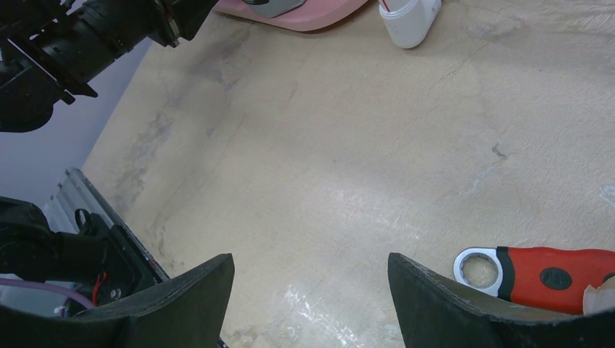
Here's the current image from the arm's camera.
the red-handled wrench lateral displacement from the jaws:
right: 14 centimeters
forward gap from the fingertips along the approach axis to the red-handled wrench:
1 centimeter
